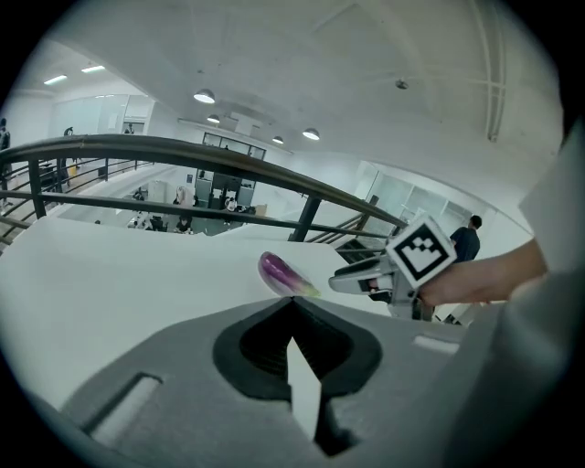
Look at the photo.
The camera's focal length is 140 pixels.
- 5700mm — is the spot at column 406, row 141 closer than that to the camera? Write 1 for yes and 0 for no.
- 1
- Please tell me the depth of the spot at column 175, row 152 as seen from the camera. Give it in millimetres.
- about 327mm
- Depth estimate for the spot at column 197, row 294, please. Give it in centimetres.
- about 23.7cm
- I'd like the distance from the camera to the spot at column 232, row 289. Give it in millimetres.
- about 284mm
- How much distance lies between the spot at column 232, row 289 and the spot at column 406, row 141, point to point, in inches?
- about 172.2in
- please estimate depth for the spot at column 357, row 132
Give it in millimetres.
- about 3510mm
